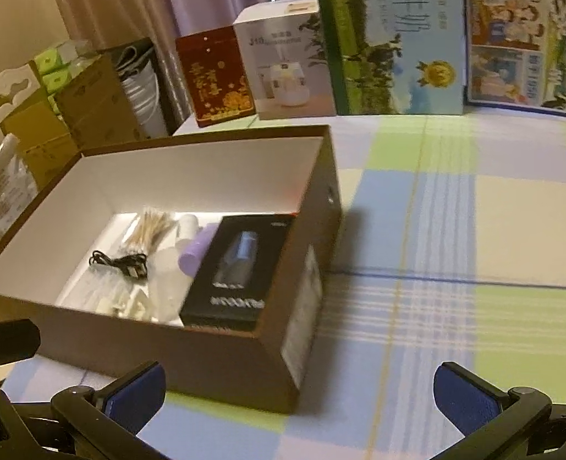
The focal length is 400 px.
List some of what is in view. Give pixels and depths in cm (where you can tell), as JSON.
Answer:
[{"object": "brown open box", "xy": [169, 359]}, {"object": "purple tube", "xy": [197, 251]}, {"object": "black product box", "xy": [241, 270], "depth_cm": 34.5}, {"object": "black cable", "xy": [120, 264]}]

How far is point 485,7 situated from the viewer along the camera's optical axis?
19.15 inches

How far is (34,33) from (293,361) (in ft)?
6.53

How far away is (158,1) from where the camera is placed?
1.42 meters

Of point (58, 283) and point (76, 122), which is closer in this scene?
point (58, 283)

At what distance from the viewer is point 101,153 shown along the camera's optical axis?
0.50 metres

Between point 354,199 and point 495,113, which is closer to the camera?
point 354,199

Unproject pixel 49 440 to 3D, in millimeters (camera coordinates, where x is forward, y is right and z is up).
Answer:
(74, -54, -46)

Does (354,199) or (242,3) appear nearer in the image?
(354,199)

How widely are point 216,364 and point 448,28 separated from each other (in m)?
0.52

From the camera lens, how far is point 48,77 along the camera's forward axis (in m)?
1.28

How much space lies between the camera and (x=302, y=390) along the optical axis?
32.1cm

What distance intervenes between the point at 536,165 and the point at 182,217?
0.46 metres

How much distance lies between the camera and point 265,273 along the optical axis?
33.8 cm

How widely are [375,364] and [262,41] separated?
1.610ft

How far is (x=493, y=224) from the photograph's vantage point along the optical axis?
1.349 ft

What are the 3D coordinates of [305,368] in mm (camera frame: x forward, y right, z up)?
(330, 18, -115)

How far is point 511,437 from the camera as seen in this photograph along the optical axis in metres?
0.06
